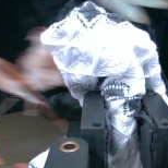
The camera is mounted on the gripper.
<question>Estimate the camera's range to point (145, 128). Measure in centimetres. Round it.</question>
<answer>Roughly 8 centimetres.</answer>
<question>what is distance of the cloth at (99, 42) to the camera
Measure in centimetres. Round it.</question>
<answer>Close to 8 centimetres.</answer>
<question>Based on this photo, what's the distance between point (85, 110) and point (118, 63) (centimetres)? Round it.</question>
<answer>Just about 2 centimetres.</answer>
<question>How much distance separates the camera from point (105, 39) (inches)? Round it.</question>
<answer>Close to 3 inches.</answer>
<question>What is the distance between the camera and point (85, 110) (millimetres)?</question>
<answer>Roughly 82 millimetres from the viewpoint.</answer>
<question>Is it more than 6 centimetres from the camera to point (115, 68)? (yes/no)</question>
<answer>yes</answer>
